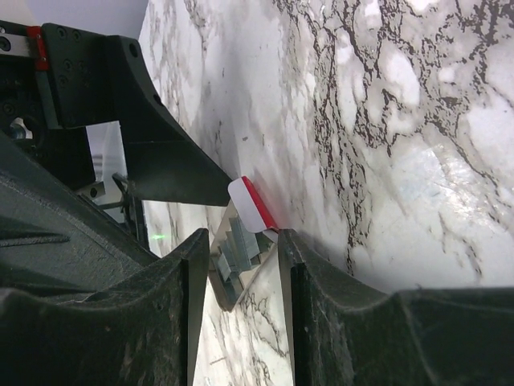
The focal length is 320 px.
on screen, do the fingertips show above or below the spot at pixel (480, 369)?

In the picture, the fingertips are above the spot at pixel (480, 369).

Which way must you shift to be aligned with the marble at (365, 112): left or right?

Right, no doubt.

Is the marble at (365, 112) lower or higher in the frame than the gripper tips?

In the frame, the marble at (365, 112) appears higher than the gripper tips.

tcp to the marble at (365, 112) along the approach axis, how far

I'd say 0.6 inches.

